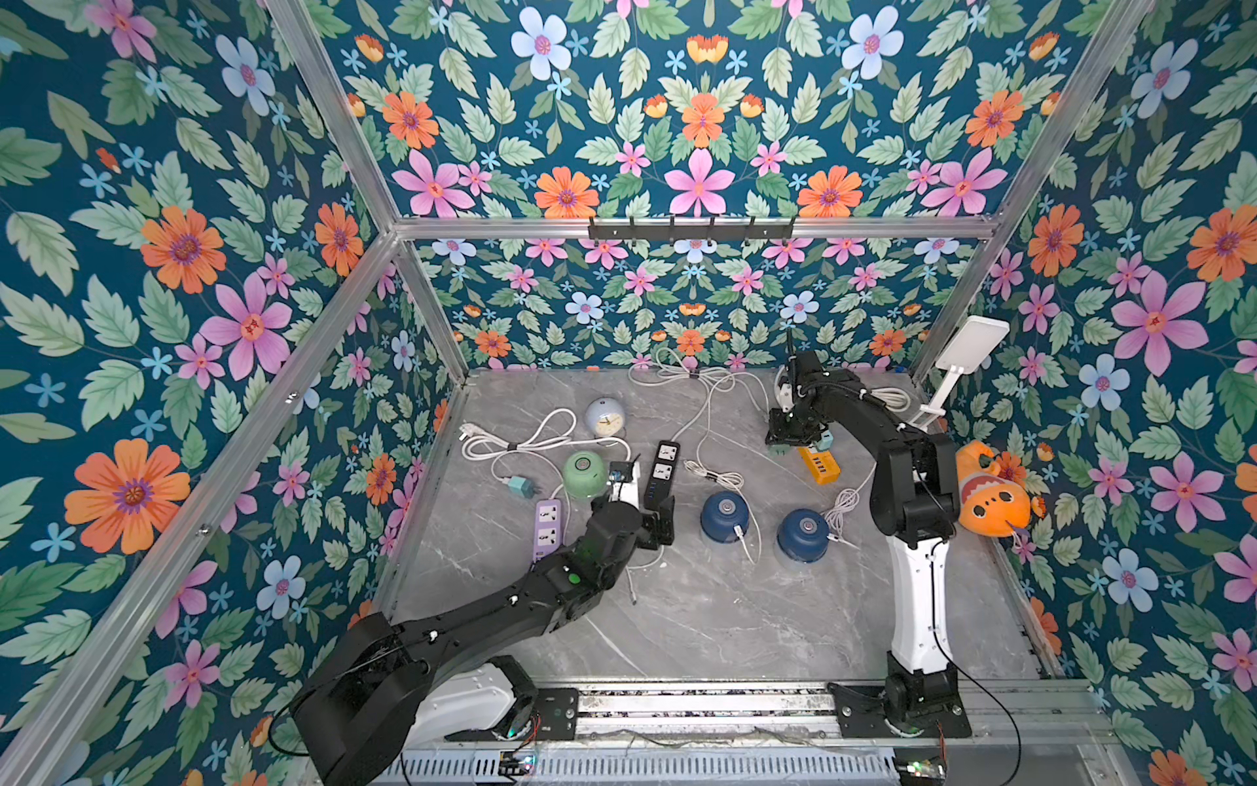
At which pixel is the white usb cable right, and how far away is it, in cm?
(732, 478), 100.9 cm
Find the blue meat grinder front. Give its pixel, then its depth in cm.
(802, 533), 83.2 cm
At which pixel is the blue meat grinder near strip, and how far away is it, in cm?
(721, 513), 85.7 cm
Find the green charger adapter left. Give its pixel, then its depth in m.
(522, 487), 0.972 m
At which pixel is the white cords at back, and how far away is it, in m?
(666, 369), 1.224 m
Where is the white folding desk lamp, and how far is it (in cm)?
(975, 339), 83.8 cm
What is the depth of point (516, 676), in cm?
66.5
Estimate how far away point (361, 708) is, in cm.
41.2
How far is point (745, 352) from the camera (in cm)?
122.3
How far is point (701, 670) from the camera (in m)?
0.803
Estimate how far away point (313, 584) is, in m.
0.768
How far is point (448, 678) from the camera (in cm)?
47.5
